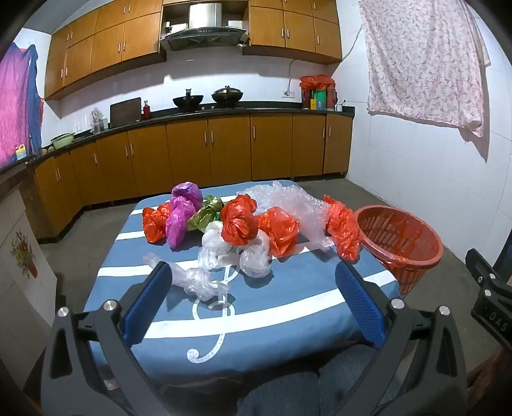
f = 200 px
Operator: In terms of distance to the camera, which is greater: the red basket or the orange bag near <239, 221>?
Robot: red basket
Operator: width of the orange bag near <239, 221> (cm)? Round it. Digits only.
Robot: 6
Operator: From the camera, how far is the purple bag near <187, 189> (cm)? Round it. Digits only.
Robot: 39
